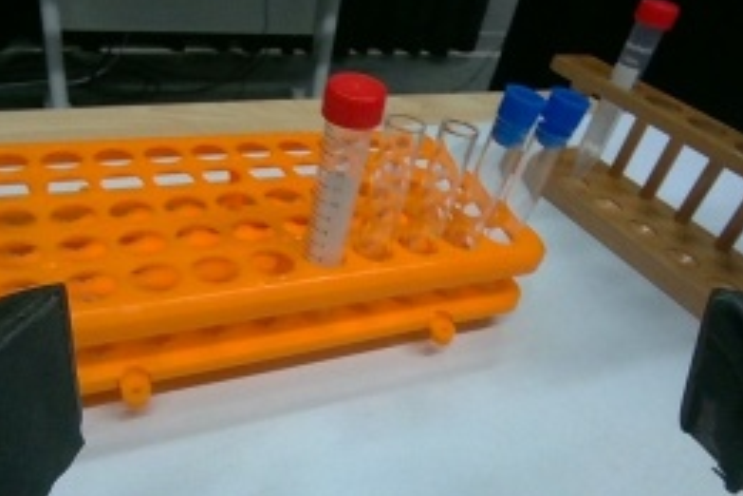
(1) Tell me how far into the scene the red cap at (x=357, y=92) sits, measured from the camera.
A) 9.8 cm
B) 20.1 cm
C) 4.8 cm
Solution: B)
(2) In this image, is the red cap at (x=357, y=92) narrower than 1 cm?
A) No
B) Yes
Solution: A)
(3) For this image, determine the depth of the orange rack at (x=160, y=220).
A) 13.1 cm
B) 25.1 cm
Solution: B)
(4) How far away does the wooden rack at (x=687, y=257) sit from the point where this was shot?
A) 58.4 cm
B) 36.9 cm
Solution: B)
